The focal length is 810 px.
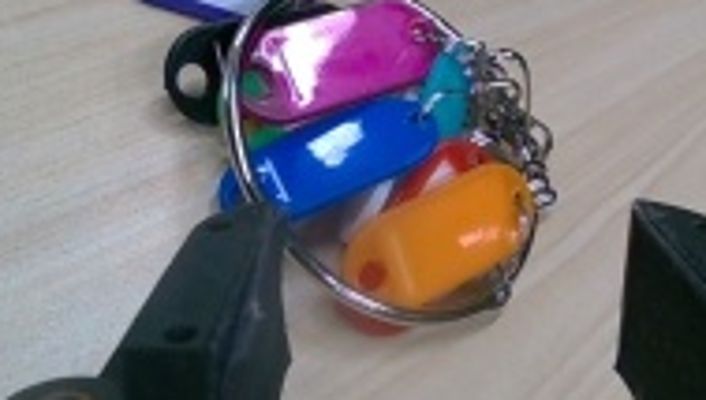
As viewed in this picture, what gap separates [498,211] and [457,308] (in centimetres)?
2.2

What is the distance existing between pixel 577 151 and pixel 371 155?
8.7cm

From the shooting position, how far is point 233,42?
0.169m

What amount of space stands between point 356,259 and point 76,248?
54 mm

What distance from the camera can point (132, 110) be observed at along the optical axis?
175mm

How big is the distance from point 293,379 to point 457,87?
73 millimetres

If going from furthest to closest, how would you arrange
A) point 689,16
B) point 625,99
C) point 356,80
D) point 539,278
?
point 689,16 → point 625,99 → point 539,278 → point 356,80

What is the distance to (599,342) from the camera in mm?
196

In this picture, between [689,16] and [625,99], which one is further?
[689,16]

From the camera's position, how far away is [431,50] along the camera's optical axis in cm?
18.2

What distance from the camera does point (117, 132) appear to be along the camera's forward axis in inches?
6.74

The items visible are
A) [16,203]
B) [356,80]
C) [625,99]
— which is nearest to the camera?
[16,203]

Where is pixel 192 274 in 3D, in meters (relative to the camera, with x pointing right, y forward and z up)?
(-0.017, 0.085, -0.008)

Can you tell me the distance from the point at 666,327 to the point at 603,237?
132 millimetres

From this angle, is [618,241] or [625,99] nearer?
[618,241]

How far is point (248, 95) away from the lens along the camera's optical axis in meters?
0.170

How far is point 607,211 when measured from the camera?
0.726 ft

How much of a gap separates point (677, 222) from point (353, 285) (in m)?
0.080

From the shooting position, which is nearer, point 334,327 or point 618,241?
point 334,327

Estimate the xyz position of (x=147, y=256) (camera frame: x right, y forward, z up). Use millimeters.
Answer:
(-40, 160, -11)

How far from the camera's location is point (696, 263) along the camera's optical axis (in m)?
0.083

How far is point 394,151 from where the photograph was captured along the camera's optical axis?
0.168 m

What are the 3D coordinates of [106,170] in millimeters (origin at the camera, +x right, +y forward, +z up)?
(-50, 166, 6)
